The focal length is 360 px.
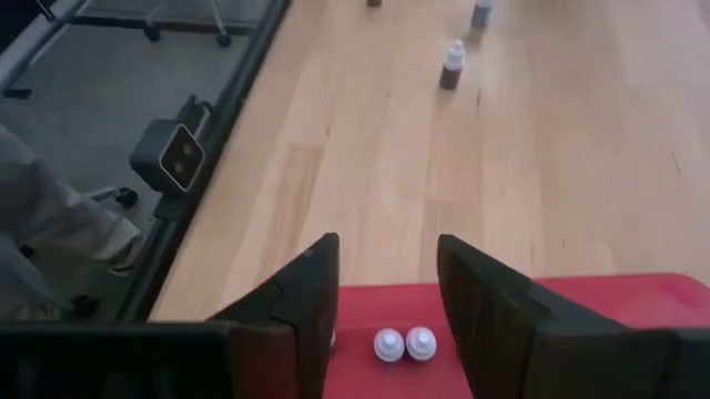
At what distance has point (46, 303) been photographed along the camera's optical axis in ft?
3.298

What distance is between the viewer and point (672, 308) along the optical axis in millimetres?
201

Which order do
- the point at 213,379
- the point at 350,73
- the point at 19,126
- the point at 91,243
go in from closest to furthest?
1. the point at 213,379
2. the point at 350,73
3. the point at 91,243
4. the point at 19,126

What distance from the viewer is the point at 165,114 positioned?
1.542 m

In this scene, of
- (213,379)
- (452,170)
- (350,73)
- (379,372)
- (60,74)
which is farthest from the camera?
(60,74)

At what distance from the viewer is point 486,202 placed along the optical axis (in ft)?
0.966

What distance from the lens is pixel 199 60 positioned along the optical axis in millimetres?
1716

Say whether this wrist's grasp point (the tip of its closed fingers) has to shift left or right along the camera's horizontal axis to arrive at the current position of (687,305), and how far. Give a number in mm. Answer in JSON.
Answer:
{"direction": "right", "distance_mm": 170}

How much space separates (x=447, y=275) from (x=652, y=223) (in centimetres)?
27.8

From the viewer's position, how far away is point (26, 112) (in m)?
1.601

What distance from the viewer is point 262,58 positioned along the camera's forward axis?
0.410 metres

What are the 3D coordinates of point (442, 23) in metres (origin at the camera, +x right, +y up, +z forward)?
(0.103, 0.205, 0.418)

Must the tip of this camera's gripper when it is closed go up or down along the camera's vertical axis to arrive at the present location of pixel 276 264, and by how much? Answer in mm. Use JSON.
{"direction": "down", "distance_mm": 32}

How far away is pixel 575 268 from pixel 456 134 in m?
0.148

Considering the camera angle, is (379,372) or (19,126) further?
(19,126)

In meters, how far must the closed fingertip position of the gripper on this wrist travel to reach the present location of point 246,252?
0.199

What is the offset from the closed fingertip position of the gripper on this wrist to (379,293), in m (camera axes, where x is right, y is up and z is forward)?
(0.005, -0.040, 0.112)

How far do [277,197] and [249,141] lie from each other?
2.90 inches

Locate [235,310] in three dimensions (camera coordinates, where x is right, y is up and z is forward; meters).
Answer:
(-0.021, -0.020, 0.064)

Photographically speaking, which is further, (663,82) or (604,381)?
(663,82)

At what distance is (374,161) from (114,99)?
1745mm

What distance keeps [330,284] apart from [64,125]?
6.360 ft

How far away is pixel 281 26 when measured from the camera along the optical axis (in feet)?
1.425

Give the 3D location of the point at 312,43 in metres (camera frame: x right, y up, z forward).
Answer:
(-0.048, 0.179, 0.413)

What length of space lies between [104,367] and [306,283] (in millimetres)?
43

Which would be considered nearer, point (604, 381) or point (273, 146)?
point (604, 381)

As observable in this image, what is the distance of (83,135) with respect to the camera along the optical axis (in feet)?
4.934
